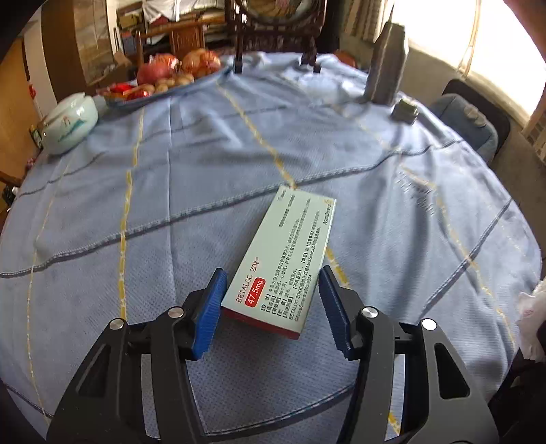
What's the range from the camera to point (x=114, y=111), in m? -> 0.298 m
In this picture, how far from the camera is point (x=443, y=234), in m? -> 0.159 m
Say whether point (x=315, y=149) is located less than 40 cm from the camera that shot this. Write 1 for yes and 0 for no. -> 1
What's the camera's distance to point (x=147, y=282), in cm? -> 12.5 cm
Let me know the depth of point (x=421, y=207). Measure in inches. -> 6.9 in
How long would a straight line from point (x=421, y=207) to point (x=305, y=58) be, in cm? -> 52.8 cm
